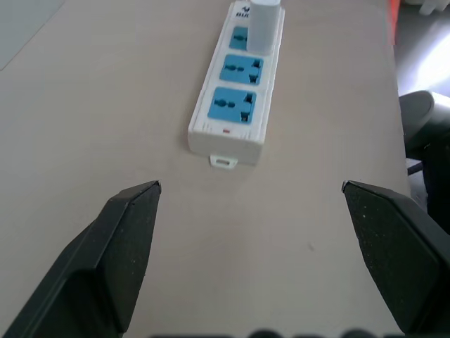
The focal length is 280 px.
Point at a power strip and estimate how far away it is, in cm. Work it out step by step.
Location: (230, 116)
Edge pixels: (205, 78), (272, 92)
Size in the image = √((272 - 205)² + (92 - 78)²) = 68 px
Physical size ≈ 5.6 cm
Depth = focal length · physical size / size in the image = 280 · 5.6 / 68 = 23.1 cm
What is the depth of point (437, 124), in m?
0.362
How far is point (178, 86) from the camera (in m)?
0.271
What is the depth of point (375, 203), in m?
0.083
